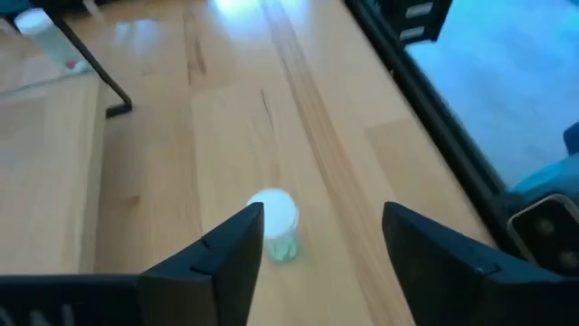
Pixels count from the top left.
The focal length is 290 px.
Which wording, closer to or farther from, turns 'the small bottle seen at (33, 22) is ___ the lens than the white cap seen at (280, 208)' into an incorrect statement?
Closer to
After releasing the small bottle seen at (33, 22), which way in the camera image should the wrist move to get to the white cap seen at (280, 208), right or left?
Right
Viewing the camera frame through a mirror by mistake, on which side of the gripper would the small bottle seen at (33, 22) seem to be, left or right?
Right
